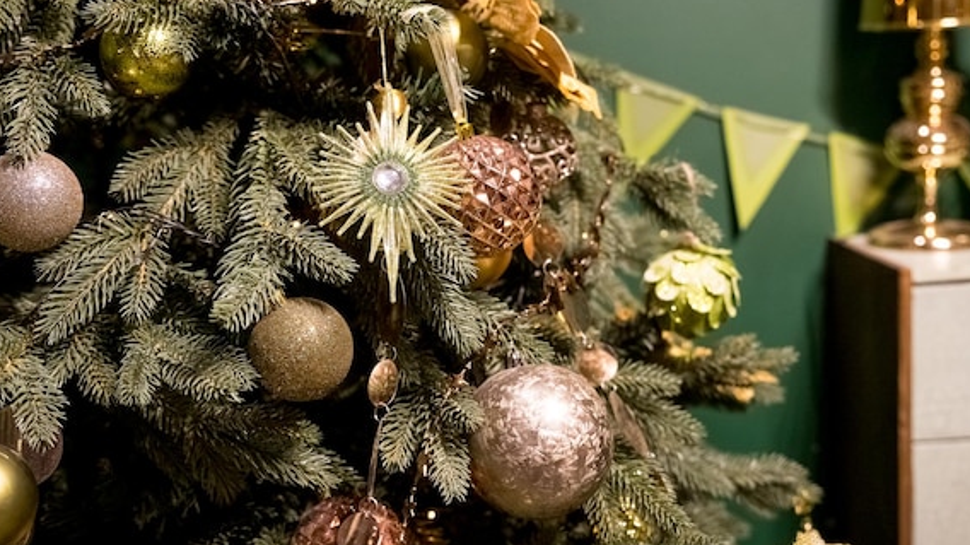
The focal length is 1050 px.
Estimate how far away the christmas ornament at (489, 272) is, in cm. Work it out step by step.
Opposite edges: (475, 259), (511, 259)
Actual size ~ 3.0 cm
Apparent size = 511 - 475 = 36 px
Distance = focal length * actual size / apparent size = 1050 * 3.0 / 36 = 87.5 cm
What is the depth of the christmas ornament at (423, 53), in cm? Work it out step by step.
Opposite edges: (408, 47), (486, 67)
Actual size ~ 6.6 cm
Apparent size = sqrt((486 - 408)**2 + (67 - 47)**2) = 81 px
Distance = focal length * actual size / apparent size = 1050 * 6.6 / 81 = 85.6 cm
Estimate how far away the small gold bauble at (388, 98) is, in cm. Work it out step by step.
Opposite edges: (371, 101), (407, 101)
Actual size ~ 2.7 cm
Apparent size = 407 - 371 = 36 px
Distance = focal length * actual size / apparent size = 1050 * 2.7 / 36 = 78.8 cm
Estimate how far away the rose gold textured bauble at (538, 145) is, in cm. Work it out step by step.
Opposite edges: (512, 108), (566, 180)
Actual size ~ 7.8 cm
Apparent size = sqrt((566 - 512)**2 + (180 - 108)**2) = 90 px
Distance = focal length * actual size / apparent size = 1050 * 7.8 / 90 = 91.0 cm
